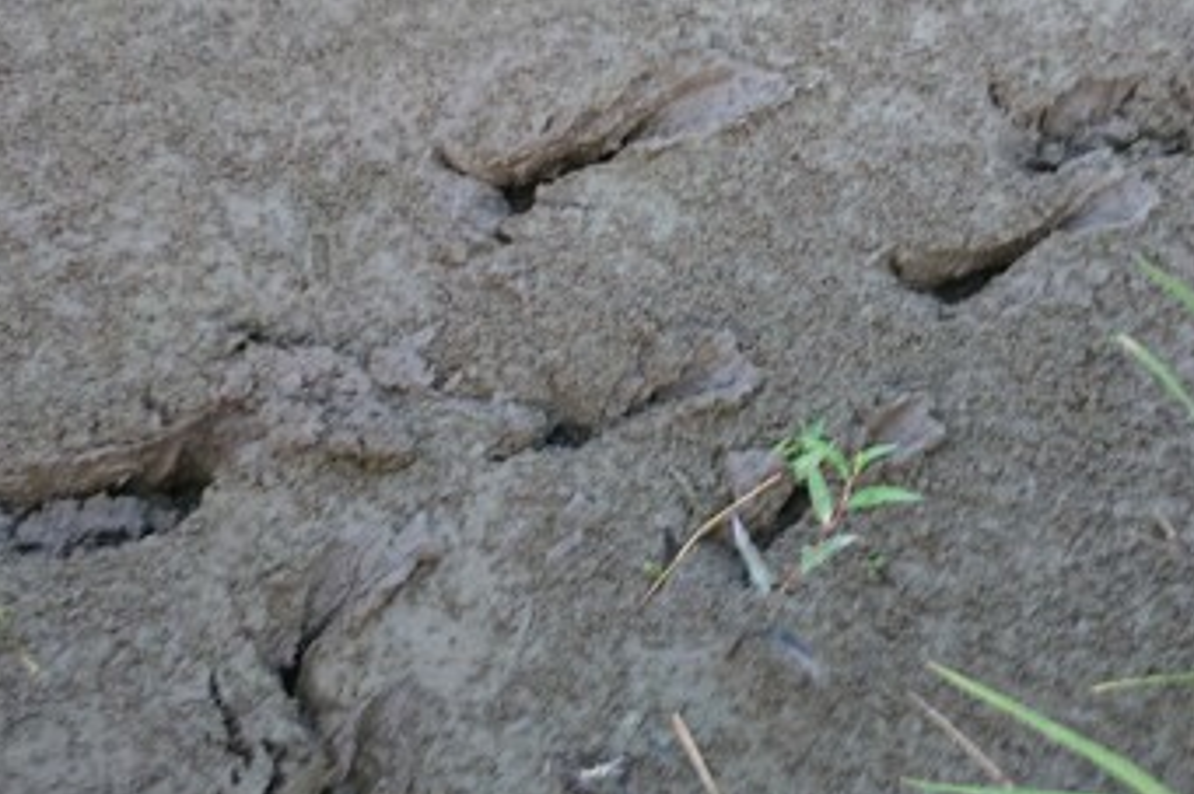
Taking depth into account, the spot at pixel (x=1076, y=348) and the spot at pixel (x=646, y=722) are 215 mm apart.
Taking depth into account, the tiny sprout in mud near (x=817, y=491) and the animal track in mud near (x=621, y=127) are 182 mm apart.
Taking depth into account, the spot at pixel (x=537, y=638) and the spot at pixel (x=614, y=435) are 82 mm apart.
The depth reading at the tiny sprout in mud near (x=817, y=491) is 860 mm.
